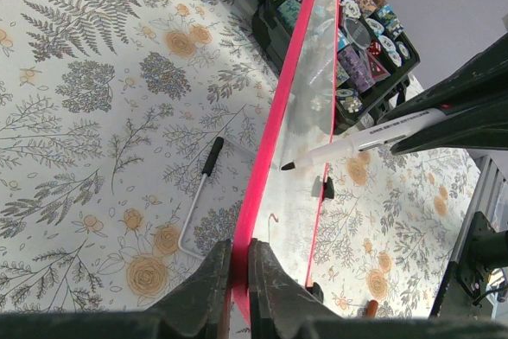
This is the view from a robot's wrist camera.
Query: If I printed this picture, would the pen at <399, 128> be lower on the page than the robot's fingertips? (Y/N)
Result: N
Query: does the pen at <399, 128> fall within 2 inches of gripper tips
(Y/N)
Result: N
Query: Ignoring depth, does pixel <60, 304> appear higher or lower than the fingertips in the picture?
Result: lower
